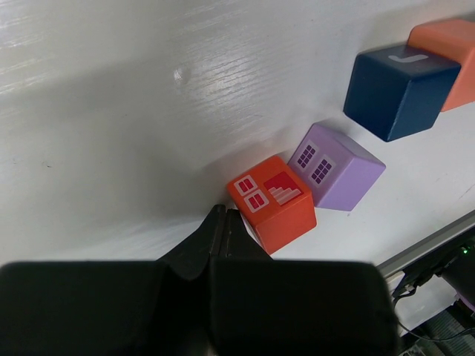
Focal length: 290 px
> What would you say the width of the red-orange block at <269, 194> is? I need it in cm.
3.0 cm
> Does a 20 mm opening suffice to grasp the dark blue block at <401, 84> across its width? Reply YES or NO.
NO
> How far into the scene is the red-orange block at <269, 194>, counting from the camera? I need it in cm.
12.8 cm
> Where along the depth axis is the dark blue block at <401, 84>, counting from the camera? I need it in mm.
113 mm
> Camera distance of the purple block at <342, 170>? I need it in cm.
12.7 cm
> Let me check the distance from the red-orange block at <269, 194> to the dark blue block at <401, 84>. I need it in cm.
6.8 cm
